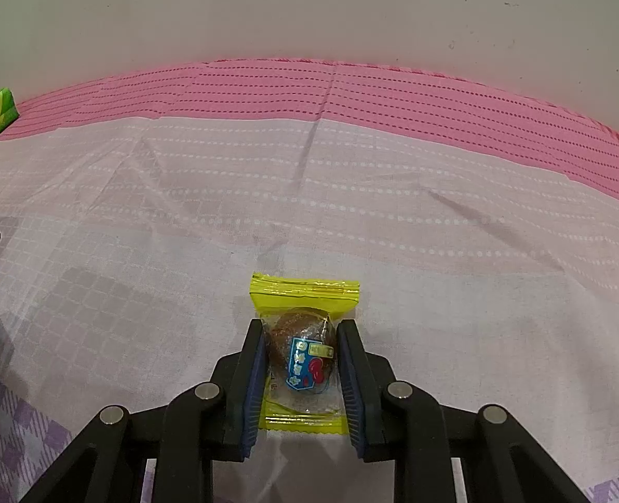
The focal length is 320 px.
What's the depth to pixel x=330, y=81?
286 mm.
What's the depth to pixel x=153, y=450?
61 mm.
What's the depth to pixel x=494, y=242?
159 mm.
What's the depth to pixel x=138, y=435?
61 mm.
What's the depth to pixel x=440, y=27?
267 mm.
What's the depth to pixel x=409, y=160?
204 mm.
